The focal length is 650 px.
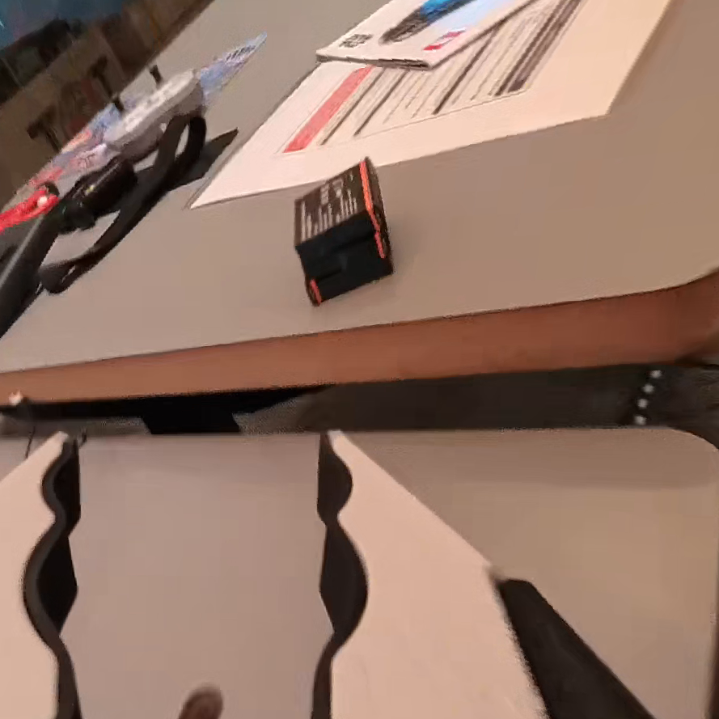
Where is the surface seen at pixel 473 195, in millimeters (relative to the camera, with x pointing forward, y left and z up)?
(363, -48, 71)

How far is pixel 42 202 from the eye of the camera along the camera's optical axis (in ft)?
2.188

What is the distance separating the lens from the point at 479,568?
0.096 meters

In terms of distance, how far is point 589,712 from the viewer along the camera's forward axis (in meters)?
0.074

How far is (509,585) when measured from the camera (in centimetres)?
9.4

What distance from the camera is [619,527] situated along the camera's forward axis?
0.860 feet

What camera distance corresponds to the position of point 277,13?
35.89 inches

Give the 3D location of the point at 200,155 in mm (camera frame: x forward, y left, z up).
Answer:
(611, 147, 169)

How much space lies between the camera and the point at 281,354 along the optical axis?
1.098ft

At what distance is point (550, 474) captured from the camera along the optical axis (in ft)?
0.955

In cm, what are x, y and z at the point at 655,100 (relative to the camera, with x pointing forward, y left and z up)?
(36.5, -12.2, 10.4)

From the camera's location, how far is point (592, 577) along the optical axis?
0.248 m
